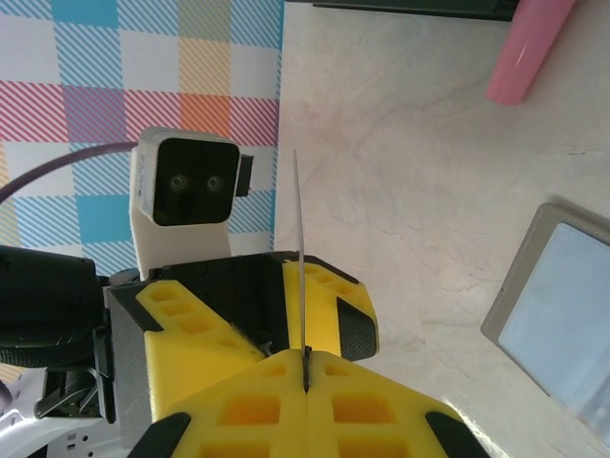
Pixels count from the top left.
How far is the spot at pixel <115, 301> from where the picture was taken?
(A) 0.132 metres (B) 0.272 metres
Answer:
(A)
Is the distance from the camera to the spot at pixel <538, 88> smaller than the distance from the camera to the spot at pixel <98, 359>?
(A) Yes (B) No
Answer:
(B)
what is distance of the spot at pixel <21, 362> to the camera
(A) 0.126 metres (B) 0.651 metres (C) 0.377 metres (D) 0.218 metres
Answer:
(D)
How far away does the spot at pixel <359, 32> sit from the point where this was shot?
(A) 0.402 metres (B) 0.041 metres (C) 0.188 metres (D) 0.088 metres
Answer:
(A)
Give me the range from the camera to the spot at pixel <345, 435>.
(A) 0.119 metres (B) 0.057 metres (C) 0.082 metres
Answer:
(B)
The spot at pixel <218, 222> — depth?
(A) 0.793 metres (B) 0.190 metres (C) 0.093 metres (D) 0.388 metres
Answer:
(B)
